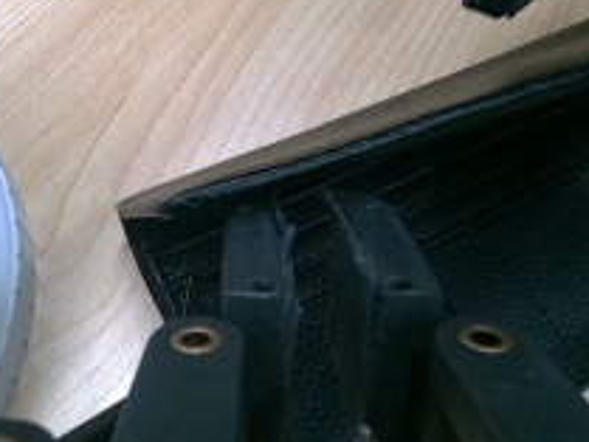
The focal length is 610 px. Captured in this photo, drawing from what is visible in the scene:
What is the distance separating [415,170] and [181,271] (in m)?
0.078

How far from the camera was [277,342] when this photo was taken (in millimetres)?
77

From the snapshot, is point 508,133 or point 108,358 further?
point 508,133

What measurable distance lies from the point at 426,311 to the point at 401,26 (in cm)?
17.7

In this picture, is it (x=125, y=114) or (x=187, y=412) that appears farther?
(x=125, y=114)

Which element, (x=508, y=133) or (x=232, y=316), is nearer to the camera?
(x=232, y=316)

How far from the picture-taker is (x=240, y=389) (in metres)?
0.065

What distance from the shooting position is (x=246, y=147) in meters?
0.197

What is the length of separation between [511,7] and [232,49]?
0.091m

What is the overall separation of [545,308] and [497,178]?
1.60 inches

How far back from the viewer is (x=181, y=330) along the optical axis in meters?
0.075

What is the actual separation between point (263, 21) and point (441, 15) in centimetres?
6.8

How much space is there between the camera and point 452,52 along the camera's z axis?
0.229m

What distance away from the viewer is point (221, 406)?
62 mm

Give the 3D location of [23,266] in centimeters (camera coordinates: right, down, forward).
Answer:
(-7.3, 1.2, 15.9)

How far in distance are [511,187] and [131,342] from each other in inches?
4.79

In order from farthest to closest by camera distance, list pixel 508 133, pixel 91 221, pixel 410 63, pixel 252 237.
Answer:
pixel 410 63
pixel 508 133
pixel 91 221
pixel 252 237

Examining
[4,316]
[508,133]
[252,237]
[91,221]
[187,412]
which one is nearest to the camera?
[187,412]

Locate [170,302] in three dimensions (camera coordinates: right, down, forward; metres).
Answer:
(-0.034, 0.022, 0.162)

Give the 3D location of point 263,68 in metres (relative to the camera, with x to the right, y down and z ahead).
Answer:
(-0.011, -0.053, 0.212)

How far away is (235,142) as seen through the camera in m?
0.198

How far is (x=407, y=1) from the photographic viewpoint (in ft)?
0.777

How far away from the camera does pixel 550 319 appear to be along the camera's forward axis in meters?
0.180
